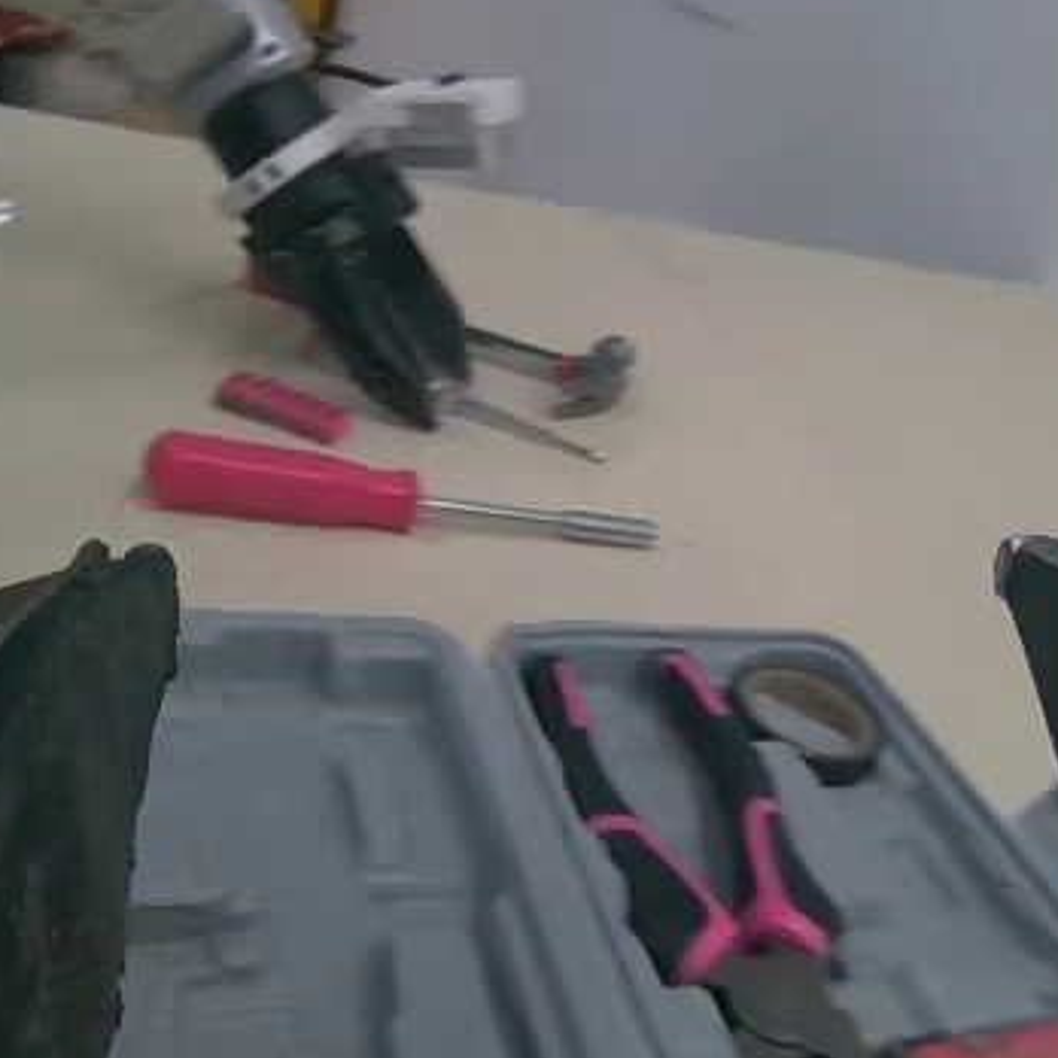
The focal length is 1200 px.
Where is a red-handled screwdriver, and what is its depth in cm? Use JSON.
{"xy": [199, 472], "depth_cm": 36.5}
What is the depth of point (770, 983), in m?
0.24
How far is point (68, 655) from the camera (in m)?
0.07
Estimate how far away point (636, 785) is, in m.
0.29
